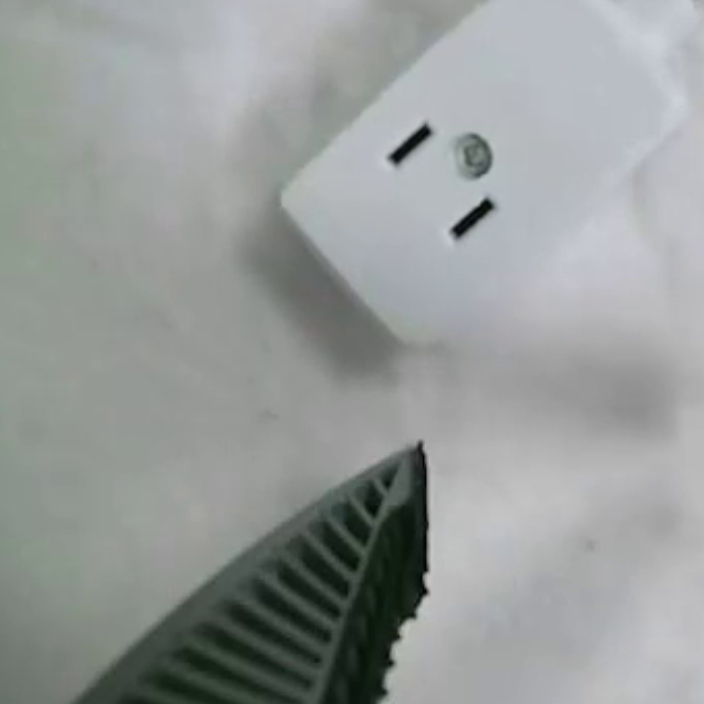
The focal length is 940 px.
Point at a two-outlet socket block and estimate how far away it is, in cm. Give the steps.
Pixel: (529, 110)
Opposite edges: (429, 50), (587, 208)
Span in pixels = √((587 − 429)² + (208 − 50)²) = 223 px
Physical span ≈ 2.4 cm
Distance from the camera = focal length × physical span / span in pixels = 940 × 2.4 / 223 = 10.1 cm
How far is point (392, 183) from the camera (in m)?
0.105
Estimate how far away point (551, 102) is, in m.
0.101
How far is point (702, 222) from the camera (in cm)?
11.9
